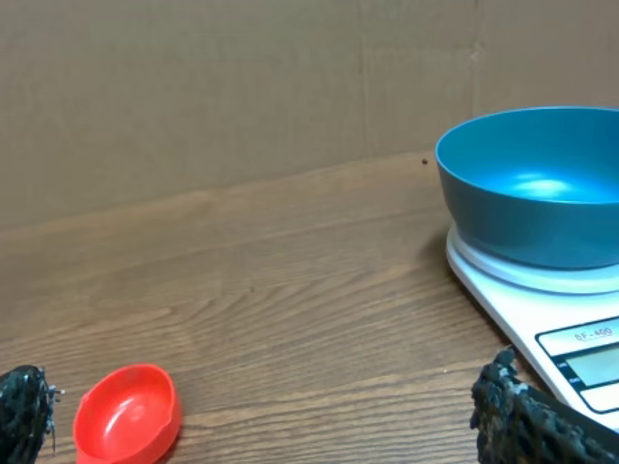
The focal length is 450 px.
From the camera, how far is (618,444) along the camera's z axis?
6.9 centimetres

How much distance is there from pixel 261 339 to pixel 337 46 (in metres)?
0.377

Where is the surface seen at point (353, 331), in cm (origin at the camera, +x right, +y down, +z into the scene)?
(3.2, 7.5, 34.3)

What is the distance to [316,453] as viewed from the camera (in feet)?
0.855

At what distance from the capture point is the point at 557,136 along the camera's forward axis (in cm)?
39.7

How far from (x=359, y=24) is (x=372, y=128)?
130 mm

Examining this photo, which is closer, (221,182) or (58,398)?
(58,398)

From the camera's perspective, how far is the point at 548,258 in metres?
0.307

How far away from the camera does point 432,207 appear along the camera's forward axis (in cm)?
48.8

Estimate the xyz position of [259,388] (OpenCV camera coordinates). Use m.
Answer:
(-0.035, 0.108, 0.304)

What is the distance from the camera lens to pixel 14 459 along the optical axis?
0.079 m

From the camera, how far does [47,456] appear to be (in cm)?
27.1

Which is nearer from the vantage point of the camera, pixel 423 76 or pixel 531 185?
pixel 531 185

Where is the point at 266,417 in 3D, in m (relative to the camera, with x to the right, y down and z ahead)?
(-0.028, 0.119, 0.284)

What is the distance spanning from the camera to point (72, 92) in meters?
0.513

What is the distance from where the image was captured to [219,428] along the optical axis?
280 millimetres

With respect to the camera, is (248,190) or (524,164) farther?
(248,190)

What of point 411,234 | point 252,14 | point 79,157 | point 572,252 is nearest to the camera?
point 572,252

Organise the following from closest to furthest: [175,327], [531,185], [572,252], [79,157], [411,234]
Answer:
[572,252] < [175,327] < [531,185] < [411,234] < [79,157]

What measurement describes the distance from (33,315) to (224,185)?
287 millimetres

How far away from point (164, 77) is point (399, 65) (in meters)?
0.290

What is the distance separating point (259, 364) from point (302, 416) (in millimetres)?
56

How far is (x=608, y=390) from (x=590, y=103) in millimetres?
512
